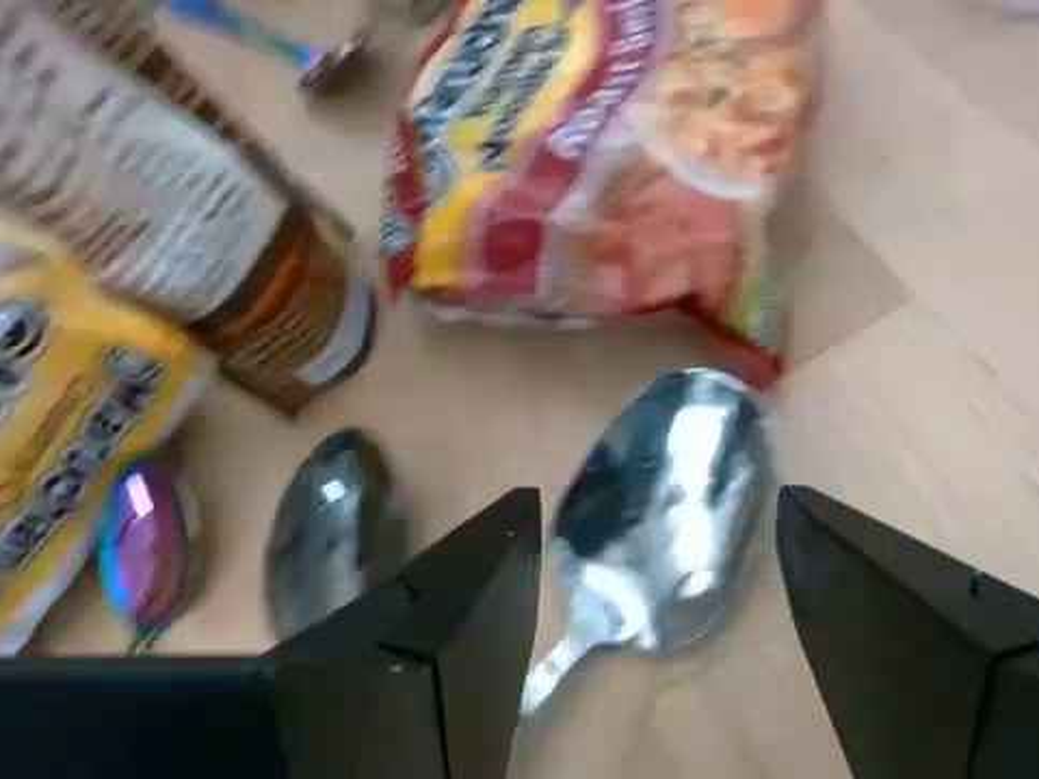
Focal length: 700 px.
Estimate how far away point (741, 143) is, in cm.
14.0
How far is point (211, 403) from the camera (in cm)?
20.3
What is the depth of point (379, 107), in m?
0.246
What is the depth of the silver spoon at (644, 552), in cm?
14.1
